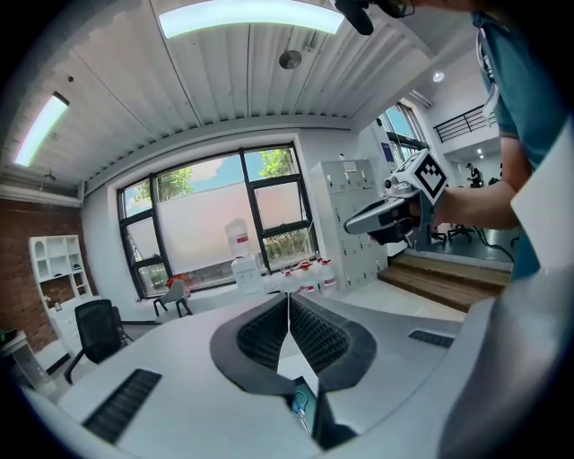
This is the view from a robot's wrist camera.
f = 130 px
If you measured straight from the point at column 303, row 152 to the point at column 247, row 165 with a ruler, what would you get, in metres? 1.06 meters
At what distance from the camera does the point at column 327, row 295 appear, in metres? 2.02 meters
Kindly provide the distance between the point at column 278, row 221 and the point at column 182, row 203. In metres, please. 1.87 meters
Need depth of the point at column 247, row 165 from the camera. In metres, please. 2.39 meters
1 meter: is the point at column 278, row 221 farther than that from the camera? yes
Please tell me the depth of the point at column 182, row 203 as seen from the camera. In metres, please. 2.15 meters
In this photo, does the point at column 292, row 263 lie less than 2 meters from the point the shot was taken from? no
